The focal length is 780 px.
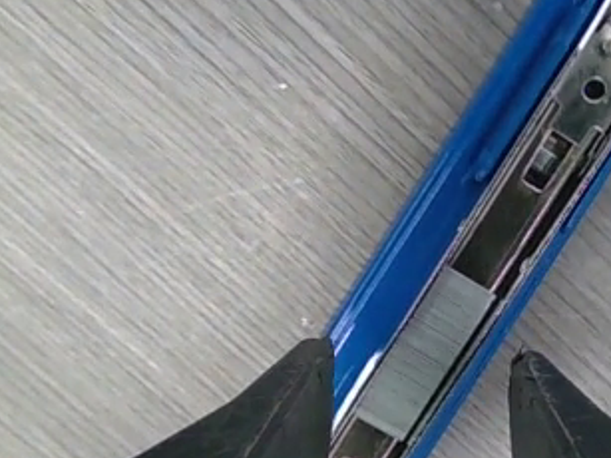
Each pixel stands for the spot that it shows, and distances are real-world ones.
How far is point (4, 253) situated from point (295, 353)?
0.281ft

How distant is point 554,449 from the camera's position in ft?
0.291

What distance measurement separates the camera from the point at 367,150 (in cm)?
17.3

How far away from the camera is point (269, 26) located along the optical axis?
0.171 m

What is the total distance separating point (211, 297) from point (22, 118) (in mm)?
57

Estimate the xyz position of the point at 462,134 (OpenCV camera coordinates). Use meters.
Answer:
(0.033, -0.020, 0.161)

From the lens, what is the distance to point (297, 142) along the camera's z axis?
0.175 meters

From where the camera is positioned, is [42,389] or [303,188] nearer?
[303,188]

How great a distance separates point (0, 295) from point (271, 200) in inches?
2.70

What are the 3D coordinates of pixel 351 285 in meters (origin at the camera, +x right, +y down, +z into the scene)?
(0.011, 0.013, 0.179)

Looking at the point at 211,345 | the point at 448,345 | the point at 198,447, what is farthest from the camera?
the point at 211,345

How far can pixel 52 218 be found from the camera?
188 mm

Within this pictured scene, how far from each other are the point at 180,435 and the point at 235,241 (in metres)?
0.085

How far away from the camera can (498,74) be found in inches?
6.28

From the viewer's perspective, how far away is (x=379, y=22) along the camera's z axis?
0.167 meters

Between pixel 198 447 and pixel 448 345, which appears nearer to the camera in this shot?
pixel 198 447

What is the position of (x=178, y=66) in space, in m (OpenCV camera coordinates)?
(-0.027, -0.035, 0.176)

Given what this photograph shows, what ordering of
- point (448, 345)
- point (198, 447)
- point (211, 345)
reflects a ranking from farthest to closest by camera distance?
point (211, 345)
point (448, 345)
point (198, 447)

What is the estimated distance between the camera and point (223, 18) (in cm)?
17.2

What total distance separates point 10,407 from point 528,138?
139 millimetres

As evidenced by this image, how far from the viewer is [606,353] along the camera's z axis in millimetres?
172

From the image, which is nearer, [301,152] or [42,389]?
[301,152]
